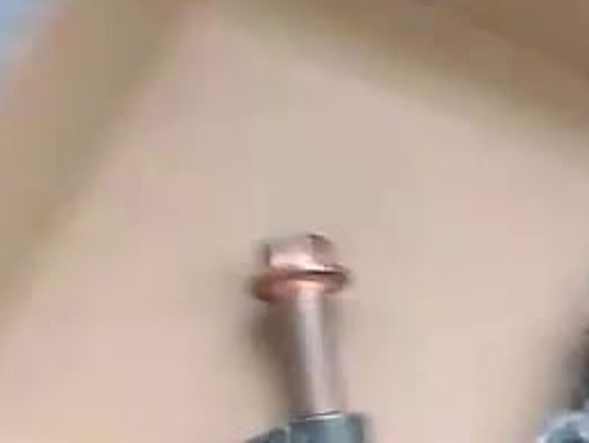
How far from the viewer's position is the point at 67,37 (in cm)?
19.6

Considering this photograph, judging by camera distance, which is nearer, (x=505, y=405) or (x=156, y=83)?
(x=505, y=405)

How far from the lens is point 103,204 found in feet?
0.728

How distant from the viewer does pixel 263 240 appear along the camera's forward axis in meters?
0.218

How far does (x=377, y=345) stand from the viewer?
0.210m

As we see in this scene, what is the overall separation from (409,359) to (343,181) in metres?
0.042

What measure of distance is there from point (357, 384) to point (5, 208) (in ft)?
0.249

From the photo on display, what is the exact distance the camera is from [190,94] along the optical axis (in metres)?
0.231

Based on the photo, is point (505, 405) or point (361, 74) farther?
point (361, 74)

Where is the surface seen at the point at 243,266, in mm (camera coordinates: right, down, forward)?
(-11, 9, 216)

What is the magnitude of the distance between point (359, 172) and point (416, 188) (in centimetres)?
1.3

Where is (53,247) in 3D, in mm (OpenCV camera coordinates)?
(-50, 6, 219)

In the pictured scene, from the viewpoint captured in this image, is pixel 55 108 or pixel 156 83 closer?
pixel 55 108

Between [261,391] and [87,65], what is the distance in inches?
2.87

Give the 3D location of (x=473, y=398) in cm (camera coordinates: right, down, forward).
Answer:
(3.6, 3.6, 20.5)

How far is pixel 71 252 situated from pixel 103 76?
37 millimetres

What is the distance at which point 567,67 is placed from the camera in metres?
0.231

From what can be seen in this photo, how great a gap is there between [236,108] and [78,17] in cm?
4.4

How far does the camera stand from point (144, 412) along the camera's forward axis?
0.206 metres

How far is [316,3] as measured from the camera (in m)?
0.237

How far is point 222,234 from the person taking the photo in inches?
8.62
